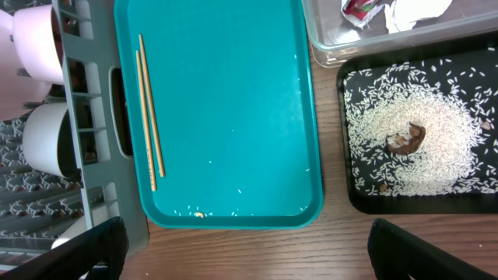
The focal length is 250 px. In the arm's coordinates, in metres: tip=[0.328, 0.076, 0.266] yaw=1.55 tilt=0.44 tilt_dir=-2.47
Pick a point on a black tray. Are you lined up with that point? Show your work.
Black tray: at (475, 202)
Spot straight below the gripper: (303, 146)
Gap right in the picture: about 0.199 m
Gap up in the picture: about -0.056 m
Picture right, in the arm's axes = (cos(yaw), sin(yaw)) = (cos(1.55), sin(1.55)) = (0.021, 1.000)
Picture up, in the arm's axes = (-sin(yaw), cos(yaw)) = (-1.000, 0.021)
Move = gap right * picture right + gap up * picture up = 0.199 * (0.021, 1.000) + (-0.056) * (-1.000, 0.021) = (0.060, 0.198) m
Target = tip + move = (0.328, 0.076) + (0.060, 0.198) = (0.388, 0.274) m
Length of the move = sqrt(0.060^2 + 0.198^2) = 0.207 m
Lined up (within 0.02 m)? 0.207 >= 0.02, so no
